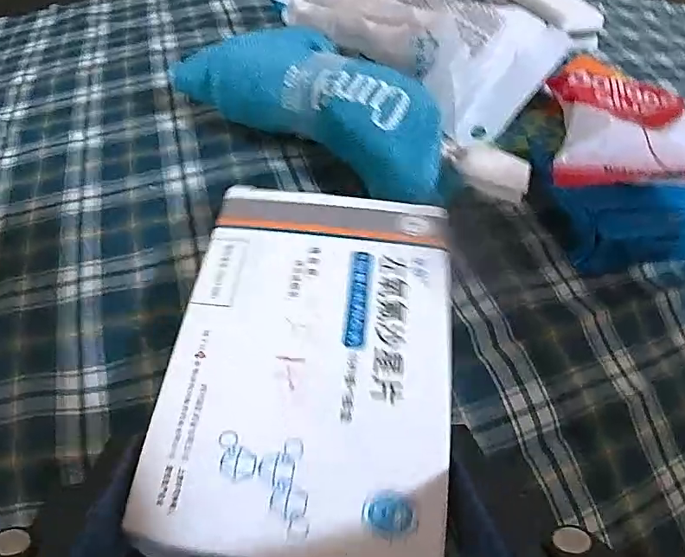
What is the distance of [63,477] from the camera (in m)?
0.114

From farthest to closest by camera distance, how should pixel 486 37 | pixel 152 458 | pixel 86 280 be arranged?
1. pixel 486 37
2. pixel 86 280
3. pixel 152 458

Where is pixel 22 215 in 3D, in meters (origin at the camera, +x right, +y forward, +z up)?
(-0.117, 0.170, 0.024)

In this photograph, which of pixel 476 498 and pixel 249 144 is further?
pixel 249 144

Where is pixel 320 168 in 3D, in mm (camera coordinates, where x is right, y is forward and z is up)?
(-8, 195, 41)

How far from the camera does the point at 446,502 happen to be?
9.9 cm

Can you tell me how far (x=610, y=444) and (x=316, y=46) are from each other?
16.1 centimetres

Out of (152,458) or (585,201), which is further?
(585,201)

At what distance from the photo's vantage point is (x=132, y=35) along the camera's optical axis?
0.866 feet

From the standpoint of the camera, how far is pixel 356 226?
5.38 inches

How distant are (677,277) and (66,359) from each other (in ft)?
0.709

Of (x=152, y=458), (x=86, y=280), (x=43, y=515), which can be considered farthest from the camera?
(x=86, y=280)

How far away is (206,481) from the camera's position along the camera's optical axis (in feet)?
0.312

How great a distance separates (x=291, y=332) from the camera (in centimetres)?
11.7

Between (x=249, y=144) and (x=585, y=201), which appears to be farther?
(x=249, y=144)

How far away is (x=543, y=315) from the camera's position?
0.161m

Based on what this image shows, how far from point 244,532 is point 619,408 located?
0.374ft

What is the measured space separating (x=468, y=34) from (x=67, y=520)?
19.7cm

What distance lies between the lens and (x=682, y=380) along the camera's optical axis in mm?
150

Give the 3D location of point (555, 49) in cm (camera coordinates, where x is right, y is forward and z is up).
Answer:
(8.3, 17.9, 8.7)

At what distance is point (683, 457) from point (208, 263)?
15.0 centimetres

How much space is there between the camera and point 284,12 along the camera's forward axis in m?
0.226

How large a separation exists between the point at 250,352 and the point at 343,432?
2.7 cm
